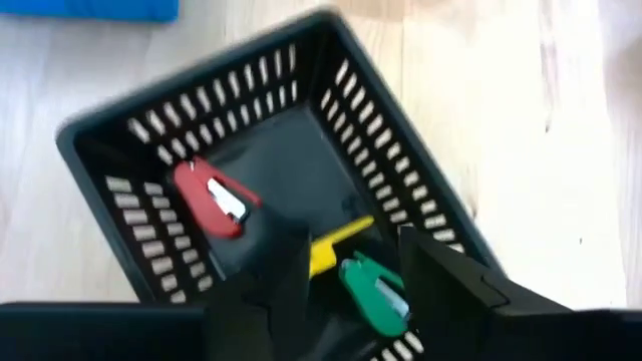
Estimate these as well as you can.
How far forward of the tool tip is the green remover seen at x=373, y=294, along the tool axis (inches)?
about 1.4 in
Give the horizontal offset in the image from the fingertips to the green remover seen at x=373, y=294. I need it in inches.
0.6 in to the right
pointing line of jaws within 1.3 in of the red remover seen at x=214, y=197
Return a boolean.
false
Along the approach direction, how far is the red remover seen at x=214, y=197 past the fingertips (inches)?
about 1.8 in
